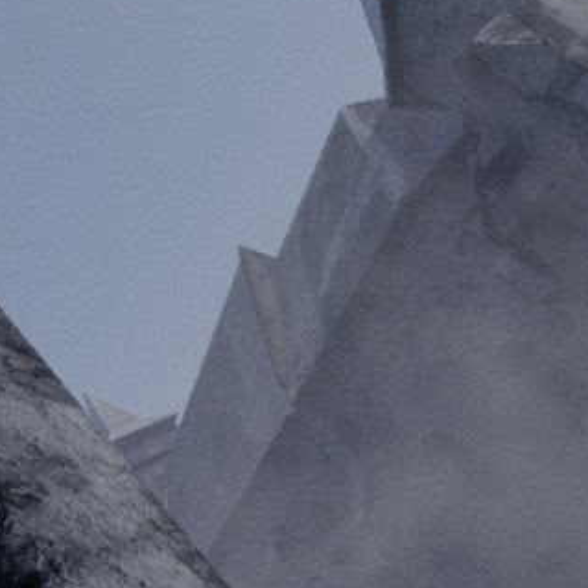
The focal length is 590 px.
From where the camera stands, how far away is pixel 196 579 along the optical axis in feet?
4.20

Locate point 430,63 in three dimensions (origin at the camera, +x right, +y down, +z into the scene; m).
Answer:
(1.83, -3.22, 9.14)

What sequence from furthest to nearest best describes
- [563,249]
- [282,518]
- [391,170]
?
[282,518] → [391,170] → [563,249]

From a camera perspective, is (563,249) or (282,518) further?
(282,518)

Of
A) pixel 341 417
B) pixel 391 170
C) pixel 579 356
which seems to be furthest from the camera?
pixel 341 417

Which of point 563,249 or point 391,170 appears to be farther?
point 391,170

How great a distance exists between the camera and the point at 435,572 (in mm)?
13246

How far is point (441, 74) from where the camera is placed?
30.1 feet

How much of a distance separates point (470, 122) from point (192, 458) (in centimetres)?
1821

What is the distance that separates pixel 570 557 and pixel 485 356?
4458 mm

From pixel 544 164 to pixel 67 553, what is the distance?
9.27 meters

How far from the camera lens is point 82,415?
159 cm

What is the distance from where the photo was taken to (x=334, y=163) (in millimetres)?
17414

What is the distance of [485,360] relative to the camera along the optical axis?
13.0m

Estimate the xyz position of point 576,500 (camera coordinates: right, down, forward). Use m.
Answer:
(5.47, 4.19, 12.52)

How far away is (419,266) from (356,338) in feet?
8.02

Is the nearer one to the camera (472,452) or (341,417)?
(472,452)

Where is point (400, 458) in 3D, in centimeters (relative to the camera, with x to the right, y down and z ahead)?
(251, 409, 1477)

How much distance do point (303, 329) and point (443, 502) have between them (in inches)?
222

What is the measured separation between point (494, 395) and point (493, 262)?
280 centimetres

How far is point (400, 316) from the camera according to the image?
13953 mm

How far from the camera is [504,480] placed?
533 inches

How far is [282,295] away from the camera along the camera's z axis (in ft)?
62.6
